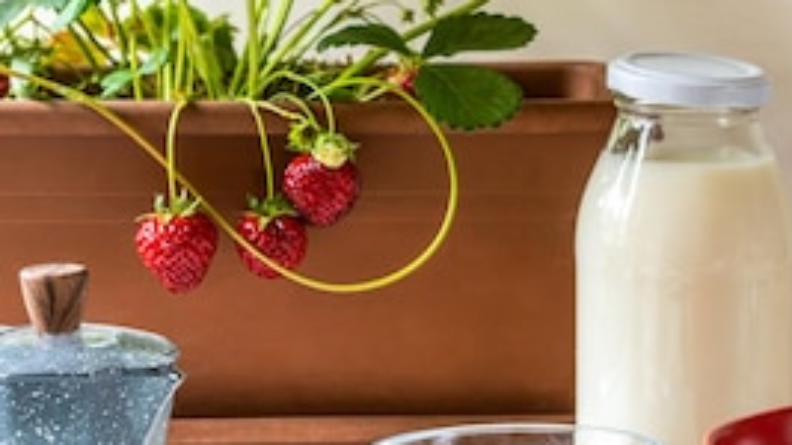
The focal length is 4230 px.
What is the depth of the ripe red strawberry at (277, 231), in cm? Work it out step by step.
Opposite edges: (274, 193), (274, 278)
Real span ≈ 3.6 cm
Apparent span = 278 − 193 = 85 px
Depth = focal length × real span / apparent span = 4230 × 3.6 / 85 = 179.2 cm
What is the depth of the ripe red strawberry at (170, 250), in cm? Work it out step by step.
Opposite edges: (176, 198), (175, 293)
Real span ≈ 4.0 cm
Apparent span = √((176 − 175)² + (293 − 198)²) = 95 px
Depth = focal length × real span / apparent span = 4230 × 4.0 / 95 = 178.1 cm
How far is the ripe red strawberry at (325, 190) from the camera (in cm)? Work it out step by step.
Opposite edges: (281, 188), (360, 188)
Real span ≈ 3.3 cm
Apparent span = 360 − 281 = 79 px
Depth = focal length × real span / apparent span = 4230 × 3.3 / 79 = 176.7 cm
